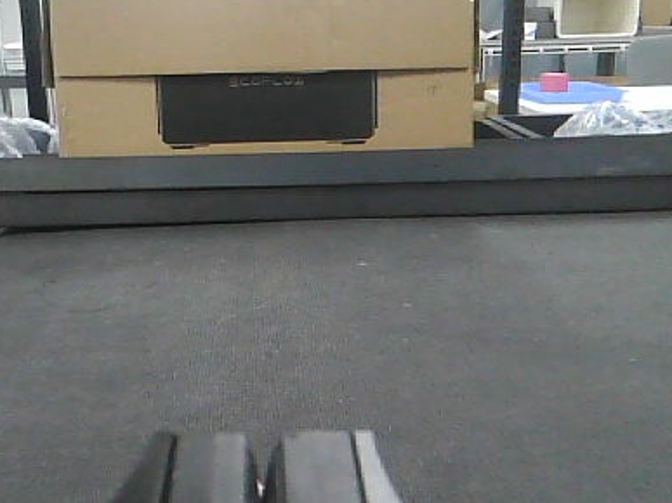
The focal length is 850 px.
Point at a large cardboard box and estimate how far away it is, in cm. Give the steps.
Pixel: (270, 49)
Edges: (53, 57), (473, 46)
Size in the image = √((473 − 53)² + (57 − 46)²) = 420 px
Actual size ≈ 49.8 cm
Depth = focal length × actual size / size in the image = 850 × 49.8 / 420 = 100.8 cm
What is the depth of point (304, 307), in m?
0.687
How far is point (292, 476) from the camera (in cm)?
9.6
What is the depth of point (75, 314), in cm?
69.5
